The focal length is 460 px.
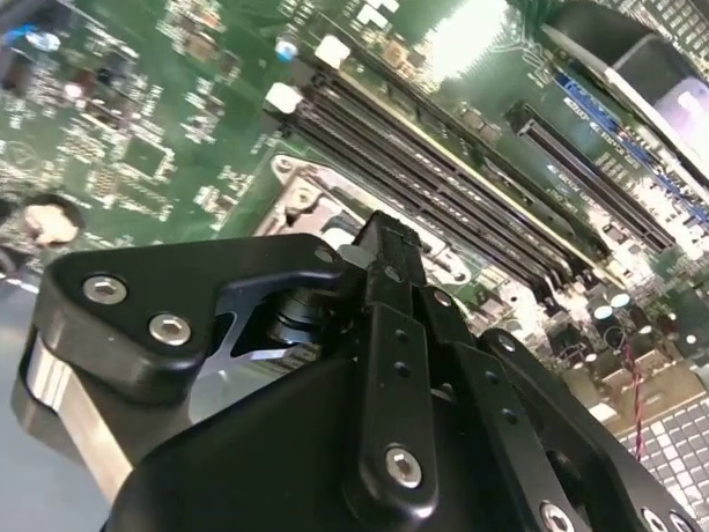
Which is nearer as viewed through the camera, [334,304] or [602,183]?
[334,304]

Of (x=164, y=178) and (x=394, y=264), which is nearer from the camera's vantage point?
(x=394, y=264)

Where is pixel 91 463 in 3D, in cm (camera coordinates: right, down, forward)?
(-4.0, 3.0, 6.9)

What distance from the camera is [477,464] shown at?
3.04 inches

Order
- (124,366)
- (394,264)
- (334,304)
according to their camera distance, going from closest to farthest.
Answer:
1. (124,366)
2. (334,304)
3. (394,264)

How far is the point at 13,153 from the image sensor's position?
178 mm

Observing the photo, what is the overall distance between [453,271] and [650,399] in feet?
0.407

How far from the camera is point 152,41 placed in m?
0.151

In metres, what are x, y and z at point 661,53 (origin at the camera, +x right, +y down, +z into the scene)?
(0.060, -0.042, 0.089)

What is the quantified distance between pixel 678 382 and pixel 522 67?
17.3 centimetres

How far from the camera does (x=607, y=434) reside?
99 millimetres

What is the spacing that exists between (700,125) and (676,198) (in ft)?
0.356

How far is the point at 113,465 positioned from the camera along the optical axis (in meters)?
0.065

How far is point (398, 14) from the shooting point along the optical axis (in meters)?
0.145

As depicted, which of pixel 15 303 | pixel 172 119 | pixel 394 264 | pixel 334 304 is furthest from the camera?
pixel 15 303

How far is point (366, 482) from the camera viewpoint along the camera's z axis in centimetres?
6.0

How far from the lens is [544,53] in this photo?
15.1 centimetres

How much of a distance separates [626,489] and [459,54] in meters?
0.132

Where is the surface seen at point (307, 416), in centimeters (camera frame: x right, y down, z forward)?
(-0.8, 2.4, 7.3)

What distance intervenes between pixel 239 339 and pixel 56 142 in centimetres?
13.0

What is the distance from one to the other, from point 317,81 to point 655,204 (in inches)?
5.77

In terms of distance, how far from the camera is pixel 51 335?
70 millimetres

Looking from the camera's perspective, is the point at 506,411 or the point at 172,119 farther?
the point at 172,119
